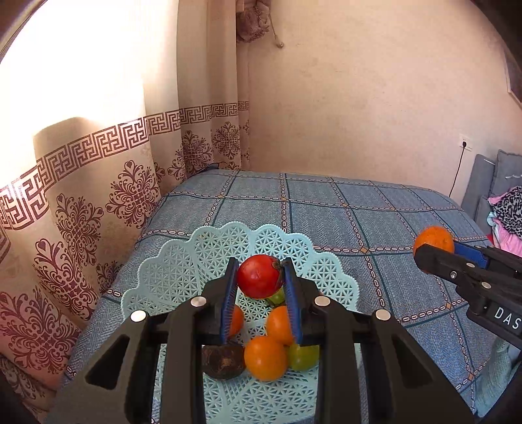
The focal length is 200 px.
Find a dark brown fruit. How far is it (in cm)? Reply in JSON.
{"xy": [222, 360], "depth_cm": 12.9}
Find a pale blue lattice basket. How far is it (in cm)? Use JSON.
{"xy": [183, 261], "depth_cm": 21.1}
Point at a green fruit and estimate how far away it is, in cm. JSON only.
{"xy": [303, 355], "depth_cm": 12.7}
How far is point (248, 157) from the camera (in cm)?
110.9
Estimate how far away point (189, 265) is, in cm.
21.4
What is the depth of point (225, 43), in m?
0.502
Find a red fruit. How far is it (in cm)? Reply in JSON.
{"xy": [259, 276], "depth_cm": 10.5}
